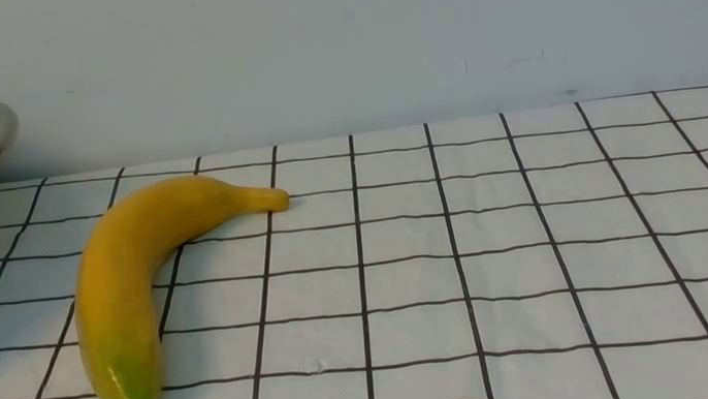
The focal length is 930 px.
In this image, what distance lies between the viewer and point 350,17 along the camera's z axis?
20.03 inches

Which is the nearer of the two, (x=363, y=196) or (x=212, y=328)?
(x=212, y=328)

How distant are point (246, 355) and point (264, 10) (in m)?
0.21

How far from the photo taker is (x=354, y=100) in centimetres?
53.6

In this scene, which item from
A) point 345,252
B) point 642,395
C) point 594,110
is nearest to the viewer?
point 642,395

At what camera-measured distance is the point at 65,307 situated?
0.42m

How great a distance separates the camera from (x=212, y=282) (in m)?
0.42

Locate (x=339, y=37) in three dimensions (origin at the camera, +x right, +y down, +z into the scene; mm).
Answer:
(-8, -89, 515)

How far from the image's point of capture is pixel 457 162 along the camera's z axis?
0.49 meters

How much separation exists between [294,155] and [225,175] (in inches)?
1.59

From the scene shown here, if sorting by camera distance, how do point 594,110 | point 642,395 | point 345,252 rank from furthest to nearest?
point 594,110 > point 345,252 > point 642,395

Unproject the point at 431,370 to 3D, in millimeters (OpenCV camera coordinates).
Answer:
(30, 65, 356)

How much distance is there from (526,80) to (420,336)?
21.4 centimetres

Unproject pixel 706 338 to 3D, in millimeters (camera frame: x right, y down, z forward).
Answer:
(131, 52, 355)

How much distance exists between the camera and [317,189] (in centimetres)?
49.0

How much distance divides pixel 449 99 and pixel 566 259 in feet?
0.52

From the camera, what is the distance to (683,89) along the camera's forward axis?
21.16 inches

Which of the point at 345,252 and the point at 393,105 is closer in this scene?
the point at 345,252

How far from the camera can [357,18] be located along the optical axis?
1.672 feet

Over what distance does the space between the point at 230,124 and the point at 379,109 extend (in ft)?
0.28

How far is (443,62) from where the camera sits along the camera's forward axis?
52.7cm

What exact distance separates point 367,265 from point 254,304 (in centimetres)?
5.5

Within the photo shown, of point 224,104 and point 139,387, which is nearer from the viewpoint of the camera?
point 139,387
